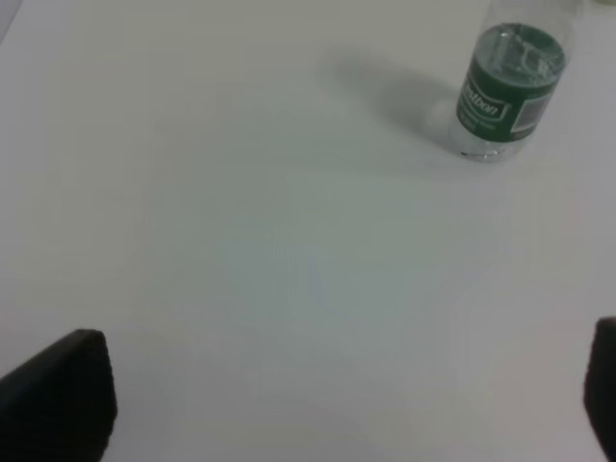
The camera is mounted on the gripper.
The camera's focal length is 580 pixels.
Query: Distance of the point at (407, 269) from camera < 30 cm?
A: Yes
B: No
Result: B
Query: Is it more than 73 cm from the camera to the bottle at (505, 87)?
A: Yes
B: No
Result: B
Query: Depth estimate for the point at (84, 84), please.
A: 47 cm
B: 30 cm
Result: A
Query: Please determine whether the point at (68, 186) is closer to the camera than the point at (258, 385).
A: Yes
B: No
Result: B
